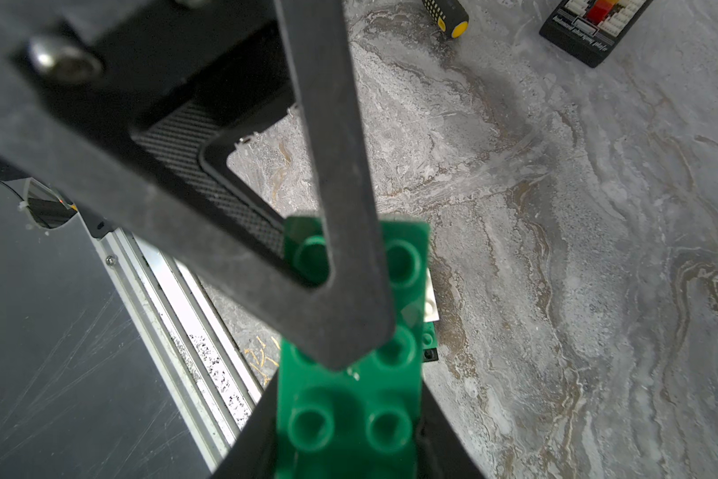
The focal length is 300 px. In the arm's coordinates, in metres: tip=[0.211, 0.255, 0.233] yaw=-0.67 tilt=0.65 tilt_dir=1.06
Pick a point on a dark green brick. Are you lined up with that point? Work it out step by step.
Dark green brick: at (353, 426)
Spot straight below the gripper: (350, 376)
Error right in the image ≈ 0.005 m
Error up in the image ≈ 0.000 m
Image right, in the arm's axes = (cos(yaw), sin(yaw)) = (cos(-0.67), sin(-0.67)) = (0.784, -0.621)
Image up, in the arm's axes = (-sin(yaw), cos(yaw)) = (0.621, 0.784)
Move = error right × image right + error up × image up = 0.005 × (0.784, -0.621) + 0.000 × (0.621, 0.784) = (0.004, -0.003) m
Target = tip + move = (0.211, 0.255) + (0.004, -0.003) = (0.215, 0.252) m
Distance to move = √(0.004² + (-0.003)²) = 0.005 m
Lined up (within 0.02 m)? 0.005 < 0.02, so yes
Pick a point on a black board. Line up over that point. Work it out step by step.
Black board: at (581, 34)
Spot straight below the gripper: (350, 376)
Error right in the image ≈ 0.211 m
Error up in the image ≈ 0.246 m
Image right, in the arm's axes = (cos(yaw), sin(yaw)) = (cos(-0.67), sin(-0.67)) = (0.784, -0.621)
Image up, in the arm's axes = (-sin(yaw), cos(yaw)) = (0.621, 0.784)
Move = error right × image right + error up × image up = 0.211 × (0.784, -0.621) + 0.246 × (0.621, 0.784) = (0.318, 0.062) m
Target = tip + move = (0.211, 0.255) + (0.318, 0.062) = (0.529, 0.317) m
Distance to move = √(0.318² + 0.062²) = 0.324 m
Lined up before moving (within 0.02 m)? 0.324 ≥ 0.02, so no
